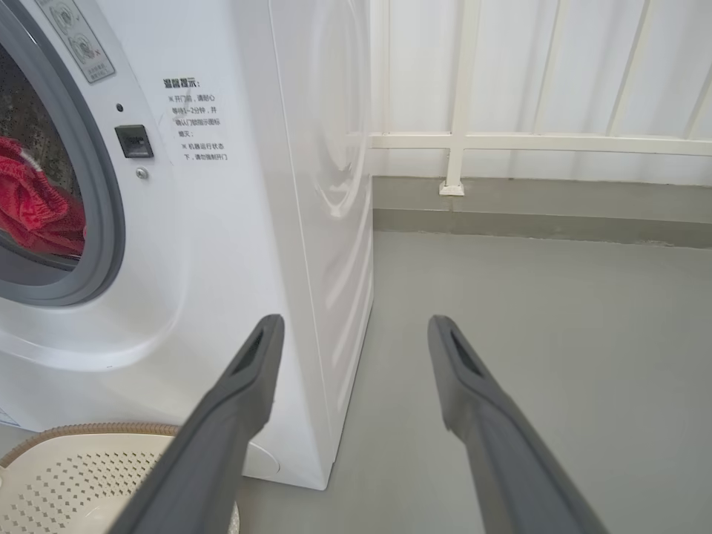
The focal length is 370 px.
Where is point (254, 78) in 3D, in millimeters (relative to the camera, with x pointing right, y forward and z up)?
(-61, 221, 112)

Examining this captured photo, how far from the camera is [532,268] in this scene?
0.976m

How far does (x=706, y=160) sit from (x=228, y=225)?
59.11 inches

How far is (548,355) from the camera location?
715 millimetres

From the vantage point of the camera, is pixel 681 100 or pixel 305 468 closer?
pixel 305 468

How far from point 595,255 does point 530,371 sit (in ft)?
1.704

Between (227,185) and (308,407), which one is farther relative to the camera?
(308,407)

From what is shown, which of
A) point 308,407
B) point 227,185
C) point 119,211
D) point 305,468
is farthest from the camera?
point 305,468

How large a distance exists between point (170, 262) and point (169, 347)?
96 mm

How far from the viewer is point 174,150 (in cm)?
23.7

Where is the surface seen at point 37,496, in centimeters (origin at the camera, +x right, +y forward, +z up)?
(-42.1, 42.5, -30.2)

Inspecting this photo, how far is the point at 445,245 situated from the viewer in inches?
43.07

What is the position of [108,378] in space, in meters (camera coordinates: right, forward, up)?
(-0.295, 0.409, -0.132)

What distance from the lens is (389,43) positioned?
1094 millimetres

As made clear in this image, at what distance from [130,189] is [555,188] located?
1.254m

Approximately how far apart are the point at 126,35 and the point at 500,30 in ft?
3.617

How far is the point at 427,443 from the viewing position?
0.565 m

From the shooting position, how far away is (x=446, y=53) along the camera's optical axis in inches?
42.38

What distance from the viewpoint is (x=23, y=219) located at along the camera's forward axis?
34.4 cm

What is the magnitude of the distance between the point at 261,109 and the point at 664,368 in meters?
0.829

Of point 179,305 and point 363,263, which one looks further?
point 363,263

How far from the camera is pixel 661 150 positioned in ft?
3.435

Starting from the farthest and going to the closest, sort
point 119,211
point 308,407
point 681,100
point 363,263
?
point 681,100
point 363,263
point 308,407
point 119,211
